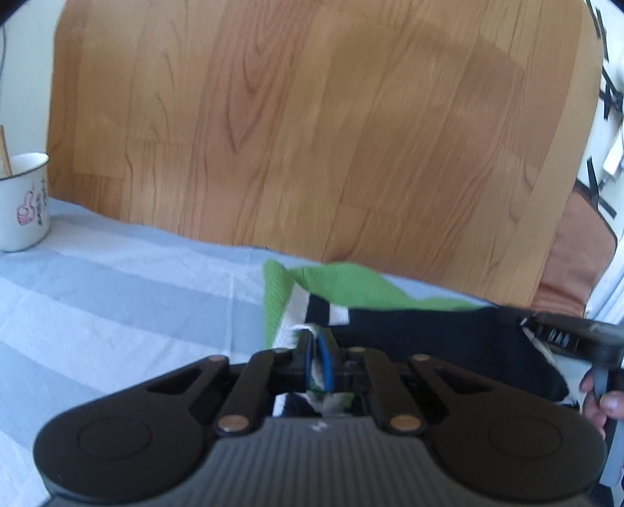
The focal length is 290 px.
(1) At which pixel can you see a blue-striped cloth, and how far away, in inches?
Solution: (117, 312), 7.2 inches
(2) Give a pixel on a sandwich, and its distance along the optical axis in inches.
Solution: Sandwich not visible.
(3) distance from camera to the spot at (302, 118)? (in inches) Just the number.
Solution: 10.8
